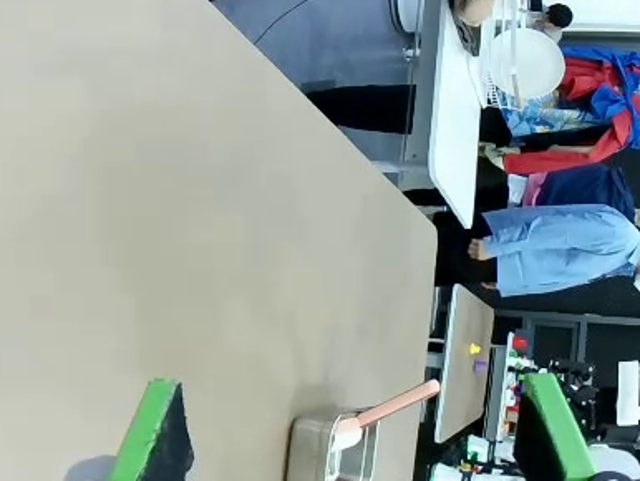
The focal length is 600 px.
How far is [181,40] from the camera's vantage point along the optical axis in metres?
0.453

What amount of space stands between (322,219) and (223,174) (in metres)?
0.230

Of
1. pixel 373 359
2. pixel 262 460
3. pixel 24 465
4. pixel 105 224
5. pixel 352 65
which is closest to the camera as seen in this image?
pixel 24 465

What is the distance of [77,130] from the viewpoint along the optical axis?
1.190 ft

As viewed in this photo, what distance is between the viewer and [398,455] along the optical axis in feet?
3.708

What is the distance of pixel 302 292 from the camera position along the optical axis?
0.692m

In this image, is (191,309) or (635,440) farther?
(635,440)

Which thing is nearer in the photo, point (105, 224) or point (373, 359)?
point (105, 224)

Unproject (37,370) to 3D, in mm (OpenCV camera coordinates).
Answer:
(-176, 81, 341)

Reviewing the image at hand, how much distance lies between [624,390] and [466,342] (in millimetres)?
1790

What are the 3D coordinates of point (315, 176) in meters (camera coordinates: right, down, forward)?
(-0.005, -0.075, 0.707)

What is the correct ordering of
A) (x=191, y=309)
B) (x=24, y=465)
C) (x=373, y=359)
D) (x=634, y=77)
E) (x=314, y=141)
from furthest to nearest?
(x=634, y=77) > (x=373, y=359) > (x=314, y=141) > (x=191, y=309) > (x=24, y=465)

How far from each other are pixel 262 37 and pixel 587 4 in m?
3.203

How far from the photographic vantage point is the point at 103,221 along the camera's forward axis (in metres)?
0.392

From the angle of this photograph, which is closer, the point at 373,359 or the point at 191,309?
the point at 191,309

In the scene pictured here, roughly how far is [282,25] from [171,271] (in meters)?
2.030

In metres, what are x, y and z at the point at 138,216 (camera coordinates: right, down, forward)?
(-0.133, -0.017, 0.426)

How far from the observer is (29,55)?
0.317 m

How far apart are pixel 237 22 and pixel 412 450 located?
1.522 m

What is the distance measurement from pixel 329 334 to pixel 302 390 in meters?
0.091

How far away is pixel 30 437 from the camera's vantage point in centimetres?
33.4

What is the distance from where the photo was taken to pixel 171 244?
1.524ft

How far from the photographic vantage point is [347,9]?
287.7 cm
